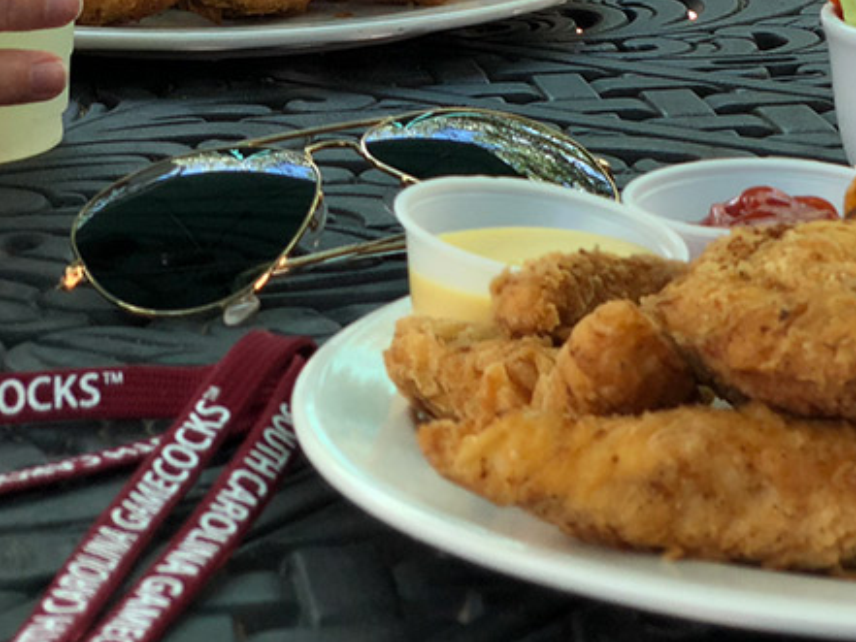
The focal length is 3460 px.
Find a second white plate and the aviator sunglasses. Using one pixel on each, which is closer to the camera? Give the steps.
Second white plate: at (352, 18), depth ≈ 111.7 cm
Aviator sunglasses: at (282, 202), depth ≈ 88.7 cm
Comparison: 88.7 < 111.7
Closer: aviator sunglasses
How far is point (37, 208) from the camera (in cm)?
94.7
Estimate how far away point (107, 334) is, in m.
0.844
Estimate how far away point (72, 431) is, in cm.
78.3
